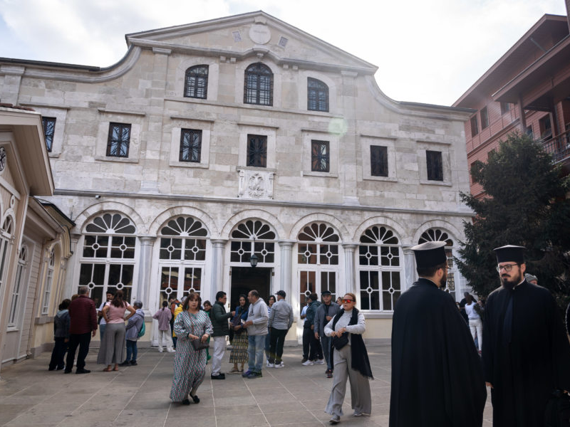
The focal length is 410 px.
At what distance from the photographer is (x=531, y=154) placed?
40.9ft

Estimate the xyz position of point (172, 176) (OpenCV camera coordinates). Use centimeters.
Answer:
(-414, -135, 1531)

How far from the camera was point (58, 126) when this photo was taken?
15.1m

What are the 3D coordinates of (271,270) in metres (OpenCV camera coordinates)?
(-0.49, 2.15, 15.48)

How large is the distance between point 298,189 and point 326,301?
7.65m

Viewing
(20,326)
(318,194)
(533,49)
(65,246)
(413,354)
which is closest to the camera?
(413,354)

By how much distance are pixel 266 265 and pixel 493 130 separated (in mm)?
17013

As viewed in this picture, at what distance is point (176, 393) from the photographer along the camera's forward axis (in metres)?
6.34

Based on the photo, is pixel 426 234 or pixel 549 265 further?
pixel 426 234

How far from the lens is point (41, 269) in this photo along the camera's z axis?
466 inches

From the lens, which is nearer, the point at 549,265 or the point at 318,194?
the point at 549,265

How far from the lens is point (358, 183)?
16.6 m

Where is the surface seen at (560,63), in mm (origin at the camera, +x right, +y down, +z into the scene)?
(10214, -5562, 15048)

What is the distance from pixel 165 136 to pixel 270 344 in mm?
9078

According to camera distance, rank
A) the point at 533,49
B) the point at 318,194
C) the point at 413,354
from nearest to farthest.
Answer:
the point at 413,354 → the point at 318,194 → the point at 533,49

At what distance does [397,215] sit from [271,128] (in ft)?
20.2

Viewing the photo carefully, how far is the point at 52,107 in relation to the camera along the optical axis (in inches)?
600

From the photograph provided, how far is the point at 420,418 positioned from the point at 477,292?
1110 cm

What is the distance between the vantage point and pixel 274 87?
17.0 meters

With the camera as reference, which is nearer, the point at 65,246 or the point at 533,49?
the point at 65,246

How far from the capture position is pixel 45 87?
15.4m

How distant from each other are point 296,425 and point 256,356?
3.82 m

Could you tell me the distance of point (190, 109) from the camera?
16061mm
